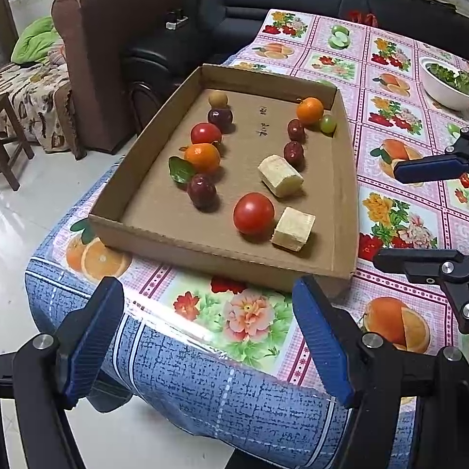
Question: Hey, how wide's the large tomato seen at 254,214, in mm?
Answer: 33 mm.

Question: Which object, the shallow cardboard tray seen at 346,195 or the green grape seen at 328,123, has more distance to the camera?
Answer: The green grape.

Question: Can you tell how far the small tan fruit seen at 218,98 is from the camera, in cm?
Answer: 35.4 cm.

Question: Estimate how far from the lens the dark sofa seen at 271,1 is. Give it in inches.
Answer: 49.2 in.

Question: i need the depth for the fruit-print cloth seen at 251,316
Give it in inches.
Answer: 7.6 in.

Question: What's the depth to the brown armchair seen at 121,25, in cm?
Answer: 116.1 cm.

